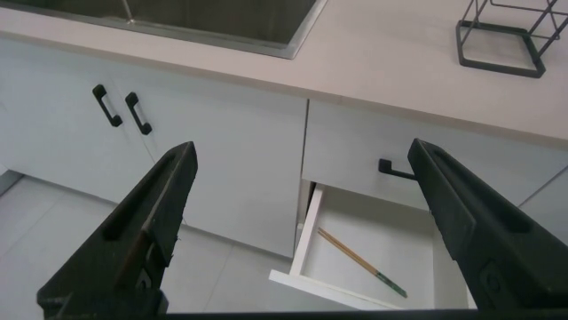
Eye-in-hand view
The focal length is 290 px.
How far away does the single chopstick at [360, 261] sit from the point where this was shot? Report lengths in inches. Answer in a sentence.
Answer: Looking through the camera, the single chopstick at [360, 261] is about 27 in away.
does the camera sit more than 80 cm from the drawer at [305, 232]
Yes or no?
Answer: no
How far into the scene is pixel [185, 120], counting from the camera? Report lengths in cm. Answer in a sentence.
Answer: Looking through the camera, pixel [185, 120] is about 57 cm away.
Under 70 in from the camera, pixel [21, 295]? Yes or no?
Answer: yes
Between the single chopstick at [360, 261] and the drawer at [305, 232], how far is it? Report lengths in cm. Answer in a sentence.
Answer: Going straight from the drawer at [305, 232] to the single chopstick at [360, 261] covers 20 cm.
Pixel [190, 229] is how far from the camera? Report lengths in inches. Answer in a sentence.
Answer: The camera sees pixel [190, 229] at a depth of 43 in.
